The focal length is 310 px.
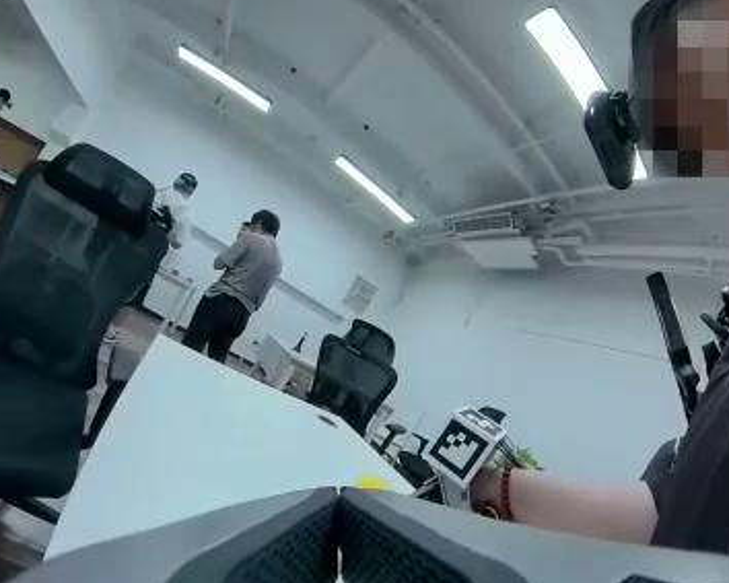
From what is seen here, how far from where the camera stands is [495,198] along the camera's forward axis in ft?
12.144

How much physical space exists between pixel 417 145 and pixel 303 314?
2.900 meters

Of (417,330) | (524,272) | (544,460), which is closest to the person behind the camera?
(544,460)

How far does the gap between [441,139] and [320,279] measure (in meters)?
2.660

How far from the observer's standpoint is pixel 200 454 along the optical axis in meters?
0.308

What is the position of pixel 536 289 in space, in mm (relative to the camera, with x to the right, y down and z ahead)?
(1967, -59, 3386)

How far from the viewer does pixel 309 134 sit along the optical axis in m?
4.112

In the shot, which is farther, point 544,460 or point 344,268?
point 344,268

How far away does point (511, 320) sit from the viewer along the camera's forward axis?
3.428 m

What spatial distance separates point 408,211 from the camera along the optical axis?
12.672 feet

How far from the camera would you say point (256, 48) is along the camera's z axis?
3.135m

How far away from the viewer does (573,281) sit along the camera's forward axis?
9.994ft

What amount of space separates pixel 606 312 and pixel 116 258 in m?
3.535

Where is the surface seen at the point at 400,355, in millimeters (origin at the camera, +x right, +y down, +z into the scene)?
(548, 948, 4579)

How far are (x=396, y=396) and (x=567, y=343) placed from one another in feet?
7.445

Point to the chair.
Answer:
[23, 340]

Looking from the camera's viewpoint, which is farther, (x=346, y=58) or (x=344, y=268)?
(x=344, y=268)

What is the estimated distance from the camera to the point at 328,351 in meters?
1.683
